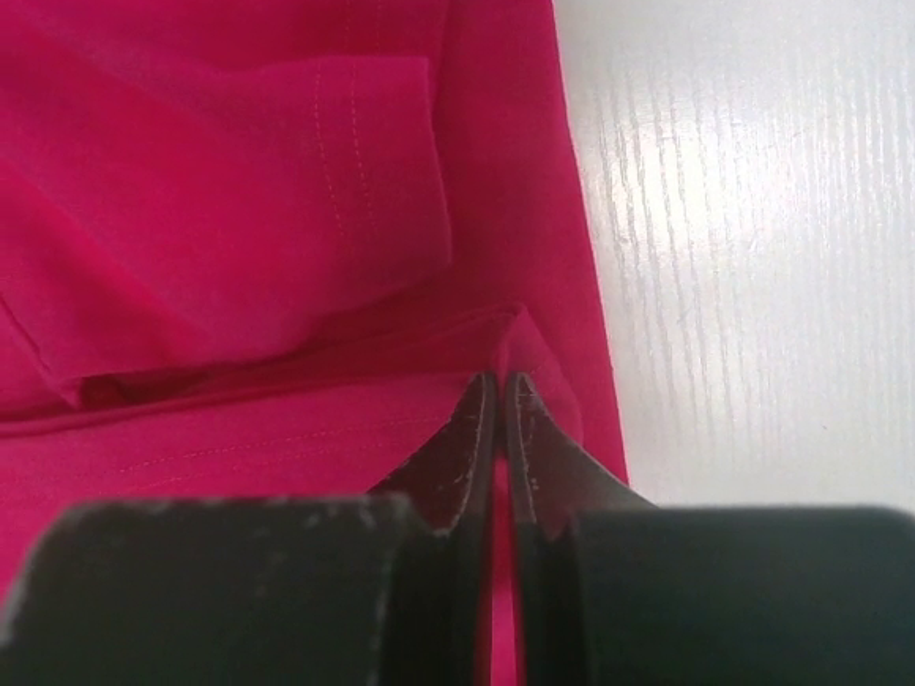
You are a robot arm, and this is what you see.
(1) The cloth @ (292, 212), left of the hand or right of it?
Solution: Left.
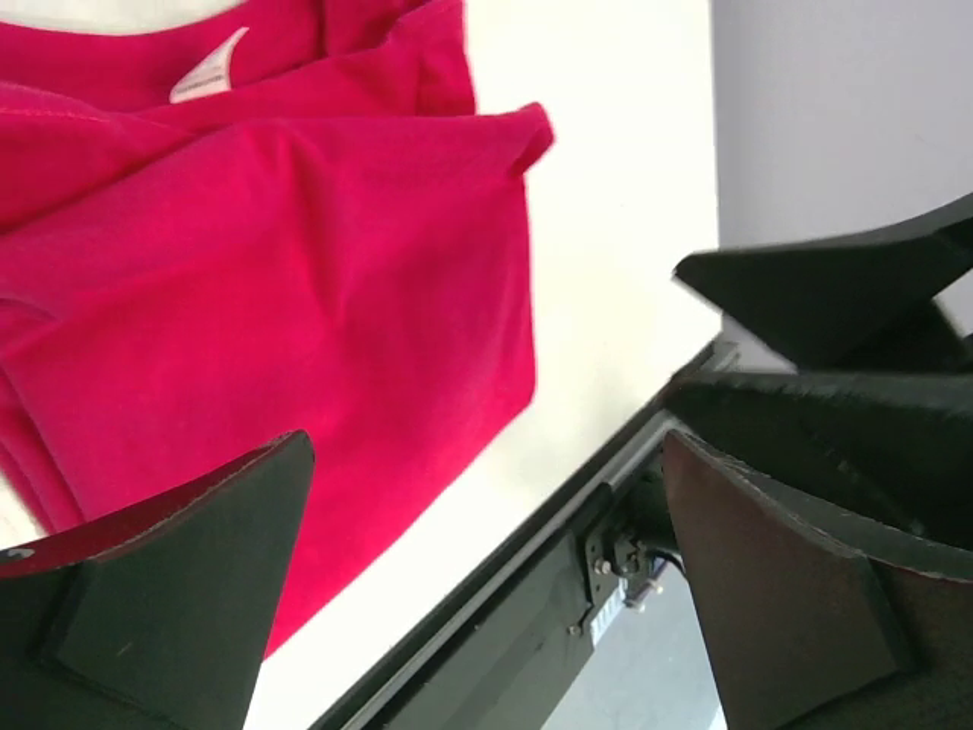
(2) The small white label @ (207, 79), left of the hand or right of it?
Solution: Left.
